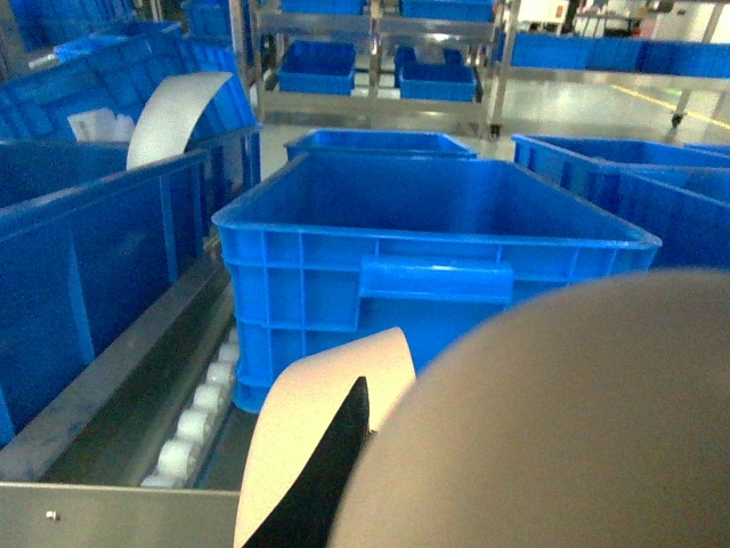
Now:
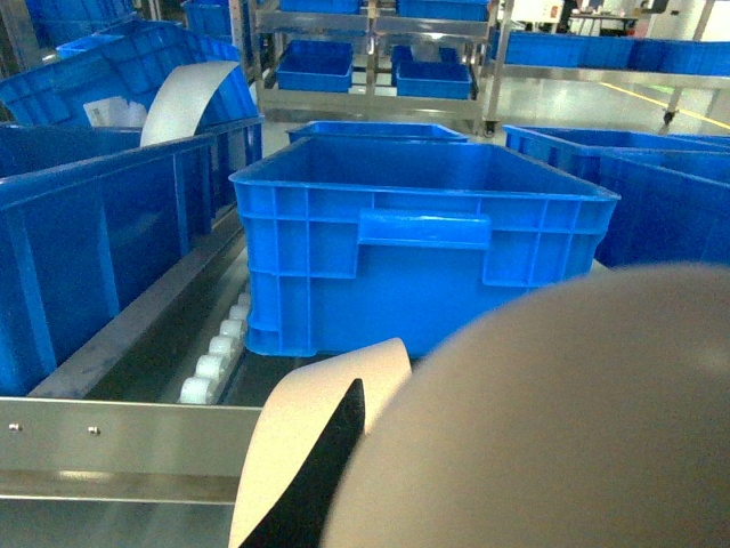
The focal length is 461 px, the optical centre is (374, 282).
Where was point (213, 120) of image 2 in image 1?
[207, 133]
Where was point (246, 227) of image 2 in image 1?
[233, 273]
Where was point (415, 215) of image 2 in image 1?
[426, 264]
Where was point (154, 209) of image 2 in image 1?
[137, 238]
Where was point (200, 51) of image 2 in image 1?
[193, 59]
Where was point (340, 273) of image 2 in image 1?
[339, 326]
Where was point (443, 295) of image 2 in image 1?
hidden
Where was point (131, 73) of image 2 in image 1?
[119, 84]
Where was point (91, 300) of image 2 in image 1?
[60, 350]
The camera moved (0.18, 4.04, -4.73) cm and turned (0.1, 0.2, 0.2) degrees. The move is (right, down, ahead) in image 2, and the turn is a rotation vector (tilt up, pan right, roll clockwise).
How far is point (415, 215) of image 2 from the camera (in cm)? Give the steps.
Match in image 1: (426, 264)
Lens distortion: small
Corrected for the turn = (426, 264) rotated by (-0.1, -0.2, -0.2) degrees = (424, 265)
Parallax in y = 265 - 215 = 50 px
Pixels from centre = 265 - 282 = -17 px
Depth = (focal length * move down - pixels from centre * move ahead) / parallax = (461 * 4.04 - (-17) * (-4.73)) / 50 = (1862.44 - 80.41) / 50 = 1782.03 / 50 = 35.6 cm
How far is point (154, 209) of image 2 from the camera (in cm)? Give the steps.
Match in image 1: (137, 238)
Lens distortion: small
Corrected for the turn = (137, 238) rotated by (-0.1, -0.2, -0.2) degrees = (135, 240)
Parallax in y = 240 - 209 = 31 px
Pixels from centre = 240 - 282 = -42 px
Depth = (focal length * move down - pixels from centre * move ahead) / parallax = (461 * 4.04 - (-42) * (-4.73)) / 31 = (1862.44 - 198.66) / 31 = 1663.78 / 31 = 53.7 cm
